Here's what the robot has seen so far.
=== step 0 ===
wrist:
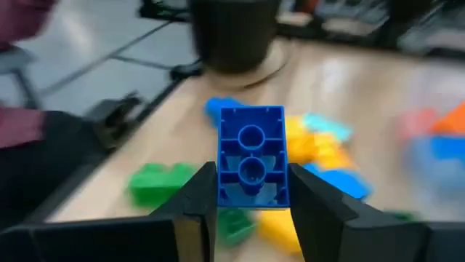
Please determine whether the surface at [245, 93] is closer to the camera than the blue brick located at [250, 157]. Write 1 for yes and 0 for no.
0
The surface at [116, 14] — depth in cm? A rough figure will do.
Around 306 cm
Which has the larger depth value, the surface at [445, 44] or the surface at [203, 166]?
The surface at [445, 44]
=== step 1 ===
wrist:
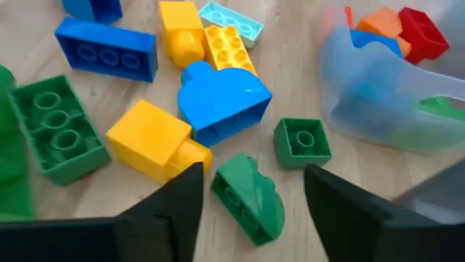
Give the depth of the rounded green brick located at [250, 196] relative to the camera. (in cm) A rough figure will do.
Around 12 cm
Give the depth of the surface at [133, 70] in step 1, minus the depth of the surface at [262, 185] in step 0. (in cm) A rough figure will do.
9 cm
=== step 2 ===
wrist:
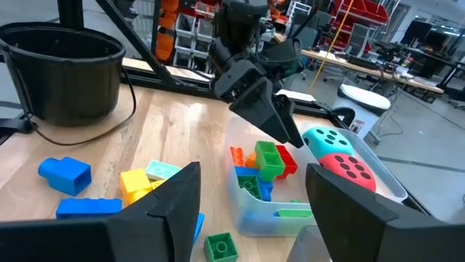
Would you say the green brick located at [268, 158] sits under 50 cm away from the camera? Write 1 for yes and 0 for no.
1
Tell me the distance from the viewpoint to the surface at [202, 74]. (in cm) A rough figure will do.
Around 72 cm
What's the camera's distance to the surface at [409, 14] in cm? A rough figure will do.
Around 435 cm
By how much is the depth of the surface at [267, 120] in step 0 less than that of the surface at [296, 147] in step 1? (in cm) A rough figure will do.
5 cm
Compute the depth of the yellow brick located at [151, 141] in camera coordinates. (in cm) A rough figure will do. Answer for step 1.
Around 13 cm
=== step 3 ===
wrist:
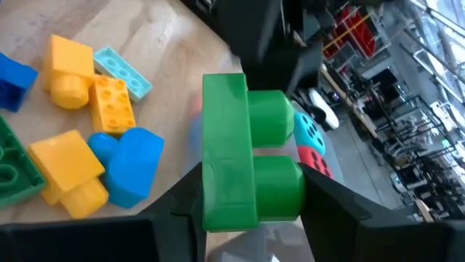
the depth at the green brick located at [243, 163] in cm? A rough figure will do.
Around 8 cm
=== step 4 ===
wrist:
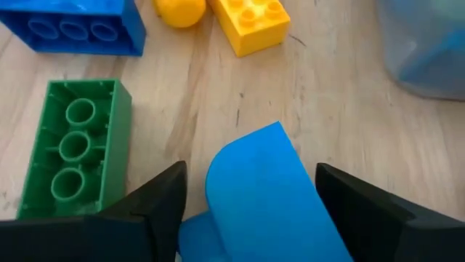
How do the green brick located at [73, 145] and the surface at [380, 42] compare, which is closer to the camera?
The green brick located at [73, 145]
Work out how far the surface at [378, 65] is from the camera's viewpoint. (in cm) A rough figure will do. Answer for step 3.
Around 489 cm
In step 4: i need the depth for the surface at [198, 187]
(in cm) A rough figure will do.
Around 10 cm
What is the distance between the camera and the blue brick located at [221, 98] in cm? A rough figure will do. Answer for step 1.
Around 15 cm
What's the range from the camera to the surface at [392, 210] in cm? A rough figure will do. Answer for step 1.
Around 6 cm
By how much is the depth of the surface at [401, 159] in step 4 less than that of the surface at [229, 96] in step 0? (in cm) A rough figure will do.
26 cm
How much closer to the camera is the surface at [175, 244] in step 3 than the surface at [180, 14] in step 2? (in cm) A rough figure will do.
205 cm
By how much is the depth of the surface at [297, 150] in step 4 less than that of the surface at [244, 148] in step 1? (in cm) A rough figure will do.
6 cm
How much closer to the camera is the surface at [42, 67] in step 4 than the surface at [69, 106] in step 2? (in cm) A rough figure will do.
25 cm
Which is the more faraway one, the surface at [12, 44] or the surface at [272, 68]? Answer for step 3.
The surface at [12, 44]
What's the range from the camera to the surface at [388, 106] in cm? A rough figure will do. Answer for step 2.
Around 198 cm
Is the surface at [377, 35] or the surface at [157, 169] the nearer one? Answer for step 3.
The surface at [157, 169]
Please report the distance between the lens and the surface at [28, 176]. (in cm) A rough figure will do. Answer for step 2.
Around 31 cm
